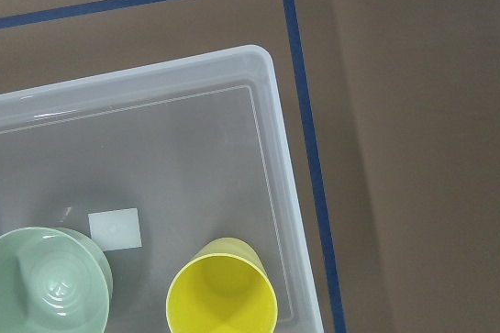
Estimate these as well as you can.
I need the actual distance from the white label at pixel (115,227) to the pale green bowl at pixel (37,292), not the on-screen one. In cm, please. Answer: Approximately 9.2 cm.
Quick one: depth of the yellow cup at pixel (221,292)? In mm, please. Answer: Approximately 370 mm.
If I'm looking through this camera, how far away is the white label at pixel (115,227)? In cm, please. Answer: Approximately 38.8 cm.
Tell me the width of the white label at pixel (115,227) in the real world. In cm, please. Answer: Approximately 4.7 cm.
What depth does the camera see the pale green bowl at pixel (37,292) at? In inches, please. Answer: Approximately 15.2 in.
